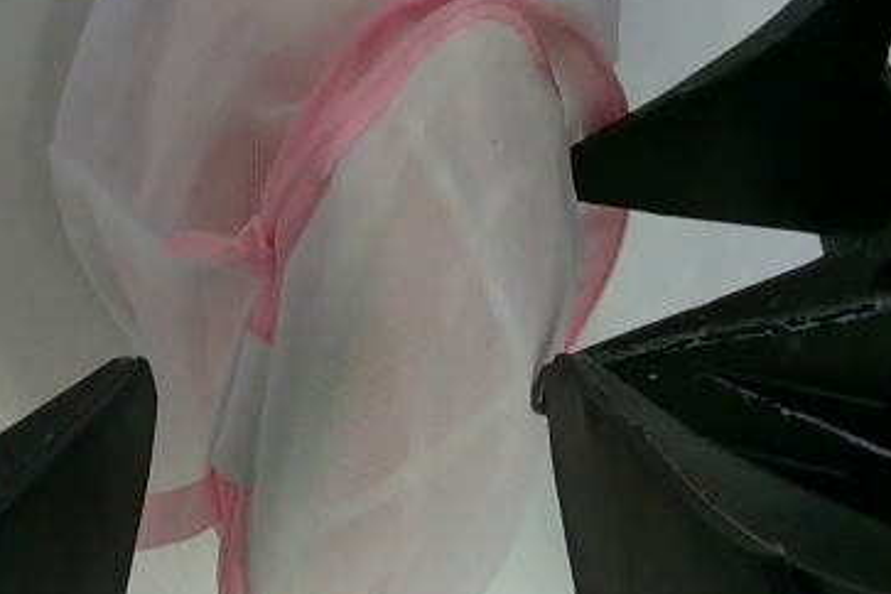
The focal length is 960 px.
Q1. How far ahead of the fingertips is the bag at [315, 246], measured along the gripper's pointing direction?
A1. 2.3 centimetres

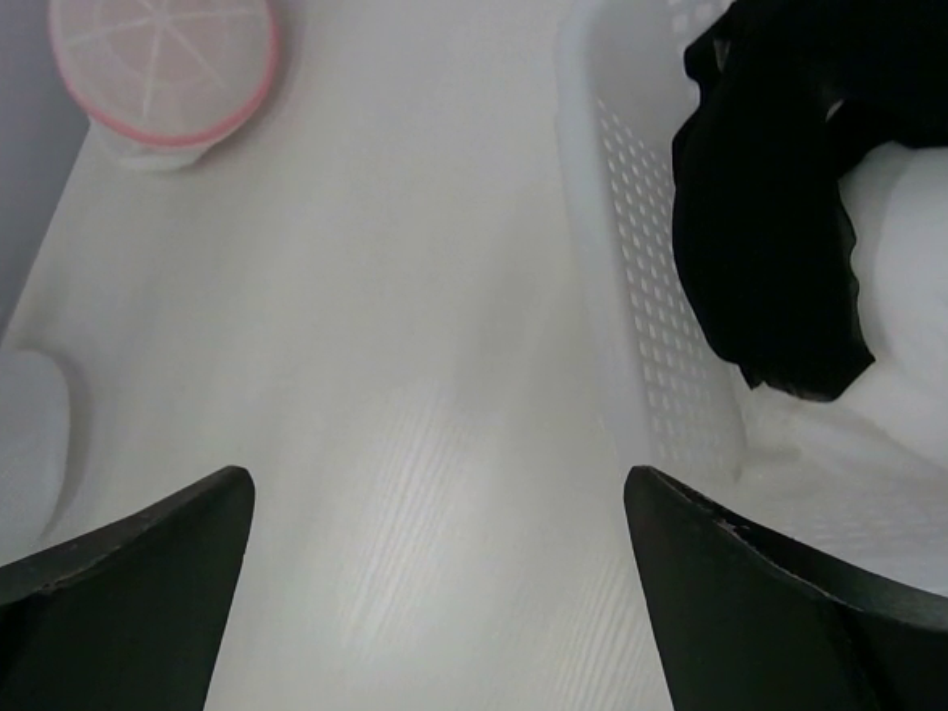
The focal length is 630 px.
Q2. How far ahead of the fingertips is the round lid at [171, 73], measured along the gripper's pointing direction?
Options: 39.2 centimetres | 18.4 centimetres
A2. 39.2 centimetres

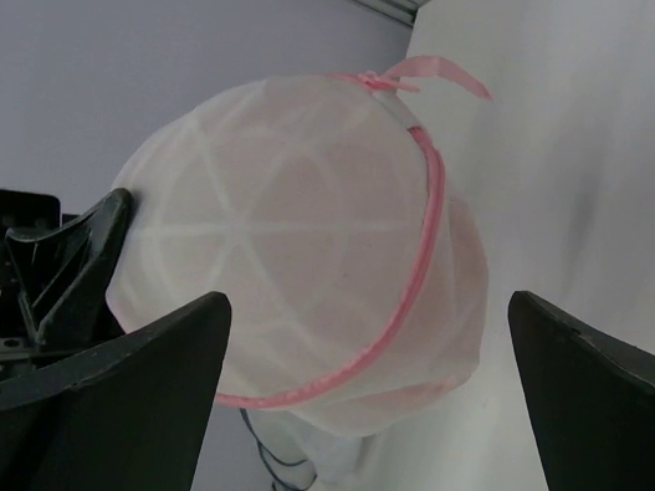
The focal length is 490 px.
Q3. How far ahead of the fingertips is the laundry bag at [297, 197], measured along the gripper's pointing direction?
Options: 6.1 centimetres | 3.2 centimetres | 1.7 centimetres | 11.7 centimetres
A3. 6.1 centimetres

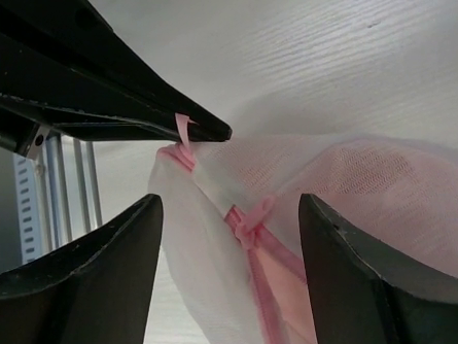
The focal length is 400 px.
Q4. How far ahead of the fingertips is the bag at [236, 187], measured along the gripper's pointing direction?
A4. 1.5 centimetres

